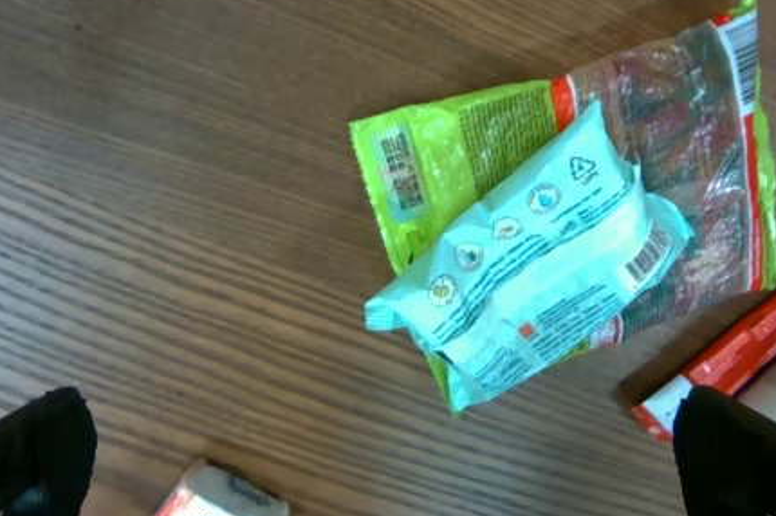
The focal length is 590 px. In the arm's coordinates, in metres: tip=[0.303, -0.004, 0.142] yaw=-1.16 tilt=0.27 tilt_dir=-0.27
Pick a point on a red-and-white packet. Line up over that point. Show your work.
Red-and-white packet: at (773, 327)
Where the gripper would land: (321, 201)
Gap right in the picture ≈ 0.223 m
Gap up in the picture ≈ -0.069 m
Picture right, in the arm's axes = (cos(yaw), sin(yaw)) = (cos(-1.16), sin(-1.16)) = (0.399, -0.917)
Picture up, in the arm's axes = (-sin(yaw), cos(yaw)) = (0.917, 0.399)
Move = gap right × picture right + gap up × picture up = 0.223 × (0.399, -0.917) + (-0.069) × (0.917, 0.399) = (0.026, -0.232) m
New position = tip + move = (0.303, -0.004) + (0.026, -0.232) = (0.329, -0.236) m
Distance to move = √(0.026² + (-0.232)²) = 0.233 m
Lined up to begin with (within 0.02 m)? 0.233 ≥ 0.02, so no
